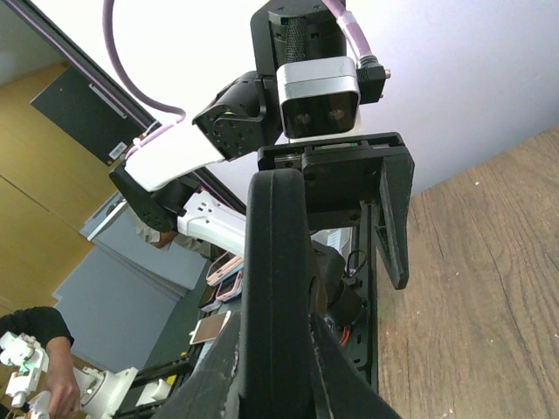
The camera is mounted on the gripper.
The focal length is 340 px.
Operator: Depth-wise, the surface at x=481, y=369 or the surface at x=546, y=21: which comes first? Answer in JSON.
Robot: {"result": "surface at x=481, y=369"}
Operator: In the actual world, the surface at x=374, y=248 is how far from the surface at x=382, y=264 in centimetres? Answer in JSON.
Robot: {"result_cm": 5.3}
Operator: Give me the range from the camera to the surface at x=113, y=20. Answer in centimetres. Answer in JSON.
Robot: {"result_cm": 65.6}
